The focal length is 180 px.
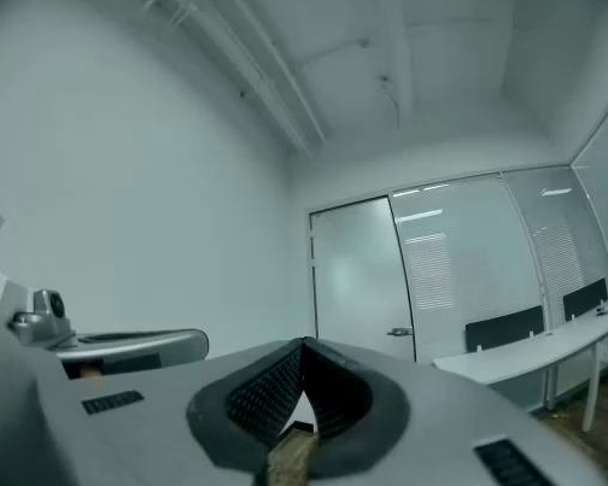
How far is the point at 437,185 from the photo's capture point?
1.673 metres

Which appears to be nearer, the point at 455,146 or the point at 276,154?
the point at 455,146

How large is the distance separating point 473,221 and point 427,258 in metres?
0.640

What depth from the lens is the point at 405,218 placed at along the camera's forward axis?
67.70 inches

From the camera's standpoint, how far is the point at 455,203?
153.8cm

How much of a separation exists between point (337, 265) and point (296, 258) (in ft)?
1.615

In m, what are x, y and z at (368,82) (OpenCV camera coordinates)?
(0.831, -2.097, 1.853)

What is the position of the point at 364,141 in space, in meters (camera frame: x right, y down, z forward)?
(0.837, -1.405, 2.265)

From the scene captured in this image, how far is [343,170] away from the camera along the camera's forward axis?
7.364 feet

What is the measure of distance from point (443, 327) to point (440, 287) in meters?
0.355

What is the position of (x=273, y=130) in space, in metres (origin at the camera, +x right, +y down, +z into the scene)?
(-0.450, -1.638, 2.405)

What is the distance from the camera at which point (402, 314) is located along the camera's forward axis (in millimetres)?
1463

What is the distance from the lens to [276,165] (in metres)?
2.357

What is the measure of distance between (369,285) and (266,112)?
8.144ft

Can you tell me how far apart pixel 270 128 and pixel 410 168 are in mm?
1949

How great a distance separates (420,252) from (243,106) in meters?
2.519

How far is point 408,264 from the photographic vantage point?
1.573m

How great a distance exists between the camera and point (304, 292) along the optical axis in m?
1.918

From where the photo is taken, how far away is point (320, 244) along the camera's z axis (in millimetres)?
2067

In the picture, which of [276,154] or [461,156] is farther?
[276,154]
